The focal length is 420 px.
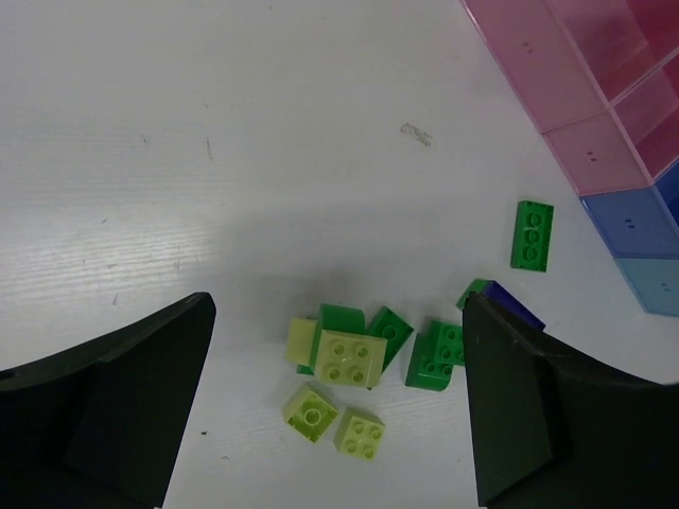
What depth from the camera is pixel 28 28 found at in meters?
0.286

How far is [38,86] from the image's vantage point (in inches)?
11.34

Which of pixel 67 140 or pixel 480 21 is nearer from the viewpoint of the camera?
pixel 67 140

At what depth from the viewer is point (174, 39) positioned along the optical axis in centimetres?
31.0

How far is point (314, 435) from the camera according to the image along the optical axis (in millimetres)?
323

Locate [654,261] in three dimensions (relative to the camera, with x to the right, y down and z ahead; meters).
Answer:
(0.292, 0.003, 0.383)

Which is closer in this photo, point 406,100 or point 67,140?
point 67,140

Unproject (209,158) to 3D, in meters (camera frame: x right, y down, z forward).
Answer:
(-0.100, -0.077, 0.318)

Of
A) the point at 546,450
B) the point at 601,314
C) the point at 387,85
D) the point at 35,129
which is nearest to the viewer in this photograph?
the point at 546,450

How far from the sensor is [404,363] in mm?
364

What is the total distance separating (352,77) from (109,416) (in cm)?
32.4

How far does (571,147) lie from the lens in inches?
14.87

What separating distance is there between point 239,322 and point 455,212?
210mm

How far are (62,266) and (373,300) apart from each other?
0.777 feet

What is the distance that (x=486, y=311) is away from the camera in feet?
0.407

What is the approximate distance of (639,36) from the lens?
424 millimetres

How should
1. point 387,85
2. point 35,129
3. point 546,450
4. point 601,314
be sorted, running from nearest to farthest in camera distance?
point 546,450 < point 35,129 < point 387,85 < point 601,314

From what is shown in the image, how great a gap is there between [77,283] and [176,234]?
0.076 meters

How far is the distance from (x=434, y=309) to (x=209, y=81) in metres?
0.263

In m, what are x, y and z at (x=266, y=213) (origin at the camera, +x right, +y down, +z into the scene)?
(-0.057, -0.035, 0.330)

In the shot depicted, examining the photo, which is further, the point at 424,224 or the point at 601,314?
the point at 601,314

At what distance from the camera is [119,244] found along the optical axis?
0.994 feet

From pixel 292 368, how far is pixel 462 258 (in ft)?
0.584
